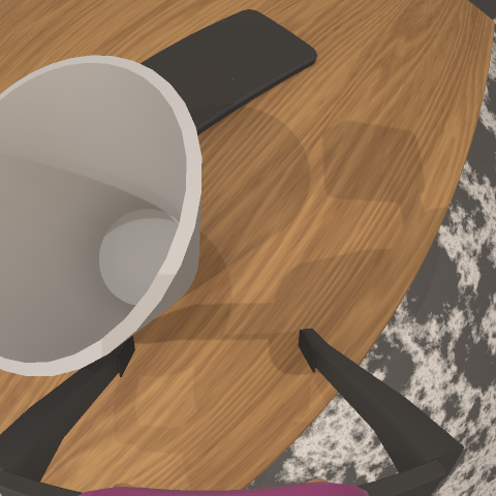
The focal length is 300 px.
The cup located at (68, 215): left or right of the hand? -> left
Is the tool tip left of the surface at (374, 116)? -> yes
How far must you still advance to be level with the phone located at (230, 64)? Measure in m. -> 0.053 m
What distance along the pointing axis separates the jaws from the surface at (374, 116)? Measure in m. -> 0.043 m
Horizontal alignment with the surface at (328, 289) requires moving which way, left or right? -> right
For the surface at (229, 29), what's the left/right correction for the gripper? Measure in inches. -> right by 0.4 in
